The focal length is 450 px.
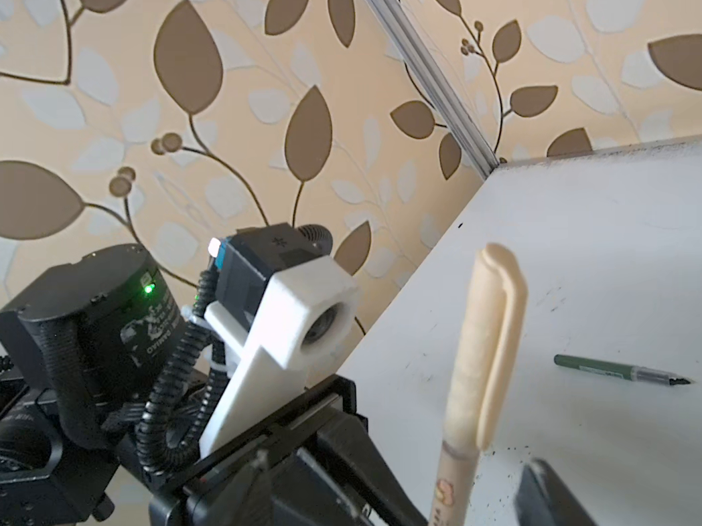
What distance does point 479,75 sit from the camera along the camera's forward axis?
0.759 metres

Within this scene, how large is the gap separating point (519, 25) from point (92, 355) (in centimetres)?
66.3

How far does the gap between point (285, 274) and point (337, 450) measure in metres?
0.078

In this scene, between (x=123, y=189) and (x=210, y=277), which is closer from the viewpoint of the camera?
(x=210, y=277)

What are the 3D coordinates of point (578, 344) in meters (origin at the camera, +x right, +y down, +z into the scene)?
(0.234, 0.077, 0.444)

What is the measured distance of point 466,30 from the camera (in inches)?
27.80

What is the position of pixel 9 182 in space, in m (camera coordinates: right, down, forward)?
(-0.431, -0.100, 0.616)

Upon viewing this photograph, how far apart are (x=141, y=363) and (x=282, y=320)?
101 mm

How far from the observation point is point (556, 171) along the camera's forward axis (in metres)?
0.692

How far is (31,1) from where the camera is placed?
23.85 inches

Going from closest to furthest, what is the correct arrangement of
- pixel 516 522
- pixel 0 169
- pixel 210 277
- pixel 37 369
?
pixel 210 277, pixel 37 369, pixel 516 522, pixel 0 169

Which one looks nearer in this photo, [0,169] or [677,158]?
[677,158]

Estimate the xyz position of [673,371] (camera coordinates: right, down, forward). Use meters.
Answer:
(0.272, 0.085, 0.359)

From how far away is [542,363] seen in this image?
18.12 inches

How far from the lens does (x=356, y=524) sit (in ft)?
0.542

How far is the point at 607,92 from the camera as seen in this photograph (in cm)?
59.8

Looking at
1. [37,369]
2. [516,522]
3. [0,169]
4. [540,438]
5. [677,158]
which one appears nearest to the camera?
[37,369]

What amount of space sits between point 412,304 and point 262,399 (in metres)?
0.543

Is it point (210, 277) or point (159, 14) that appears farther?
point (159, 14)

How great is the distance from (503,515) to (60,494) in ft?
1.058

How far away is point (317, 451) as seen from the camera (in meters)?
0.198

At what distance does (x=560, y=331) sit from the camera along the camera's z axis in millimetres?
470

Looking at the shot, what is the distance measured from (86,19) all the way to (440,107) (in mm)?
584
